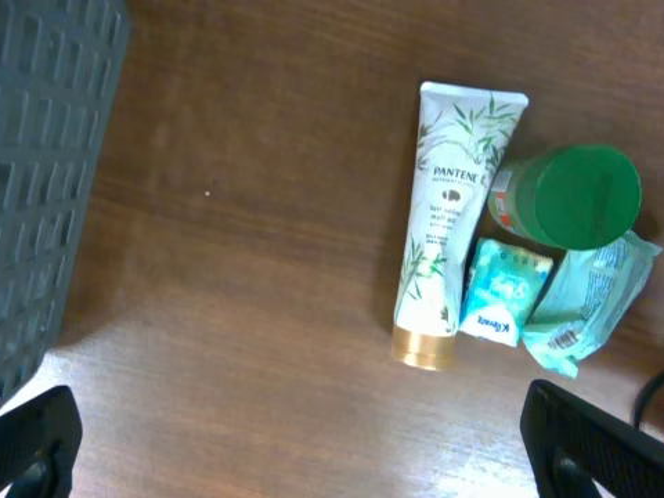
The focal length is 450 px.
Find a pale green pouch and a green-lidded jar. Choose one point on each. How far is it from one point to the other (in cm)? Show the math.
Pale green pouch: pixel (599, 281), depth ≈ 32.9 cm
Green-lidded jar: pixel (566, 194), depth ≈ 27.4 cm
Offset across the image ≈ 8.1 cm
Depth offset = 32.9 - 27.4 = 5.5 cm
Straight-line distance = √(offset across the image² + depth offset²) = √(8.1² + 5.5²) = 9.8 cm
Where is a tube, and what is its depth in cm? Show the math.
Location: (471, 116)
Edge pixels: (439, 369), (475, 89)
Size in pixels = √((475 - 439)² + (369 - 89)²) = 282 px
Physical size ≈ 21.0 cm
Depth = focal length · physical size / size in pixels = 450 · 21.0 / 282 = 33.5 cm
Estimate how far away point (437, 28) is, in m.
0.34
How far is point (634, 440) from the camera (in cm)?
7.0
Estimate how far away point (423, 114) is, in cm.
33.9
